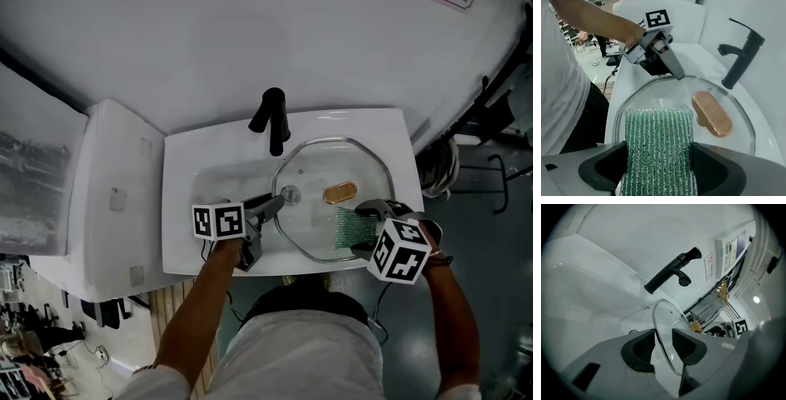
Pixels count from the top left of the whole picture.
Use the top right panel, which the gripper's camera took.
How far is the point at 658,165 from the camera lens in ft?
0.238

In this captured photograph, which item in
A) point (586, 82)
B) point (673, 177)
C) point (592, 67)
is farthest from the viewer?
point (592, 67)

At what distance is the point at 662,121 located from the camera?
9.2cm

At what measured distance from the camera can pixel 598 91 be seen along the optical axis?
0.949ft

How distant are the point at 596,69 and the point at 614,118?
2192 millimetres

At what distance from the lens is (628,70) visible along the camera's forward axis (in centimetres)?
27.3

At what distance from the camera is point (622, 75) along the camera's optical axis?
0.839 feet

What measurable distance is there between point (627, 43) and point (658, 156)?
0.261 metres

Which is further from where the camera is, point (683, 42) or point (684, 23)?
point (683, 42)

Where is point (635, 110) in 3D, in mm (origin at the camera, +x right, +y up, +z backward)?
(-31, -14, -95)

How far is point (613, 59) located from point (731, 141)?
1.646 meters

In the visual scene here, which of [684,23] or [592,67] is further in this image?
[592,67]

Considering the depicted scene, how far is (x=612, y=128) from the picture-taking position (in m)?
0.150

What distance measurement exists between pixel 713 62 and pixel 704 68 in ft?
0.277

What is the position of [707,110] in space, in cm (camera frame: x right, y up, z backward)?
(5.8, -1.7, -11.2)

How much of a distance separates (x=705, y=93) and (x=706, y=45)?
48.9 cm

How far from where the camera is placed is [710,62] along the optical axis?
0.351 metres

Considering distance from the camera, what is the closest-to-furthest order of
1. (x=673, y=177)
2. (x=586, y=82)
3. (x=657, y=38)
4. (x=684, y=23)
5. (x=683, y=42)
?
(x=673, y=177) < (x=657, y=38) < (x=586, y=82) < (x=684, y=23) < (x=683, y=42)

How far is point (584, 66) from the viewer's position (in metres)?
1.781

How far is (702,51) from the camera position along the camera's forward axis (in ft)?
1.360

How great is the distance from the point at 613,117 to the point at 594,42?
385.8cm

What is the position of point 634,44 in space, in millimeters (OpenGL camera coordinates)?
(-75, 140, -207)
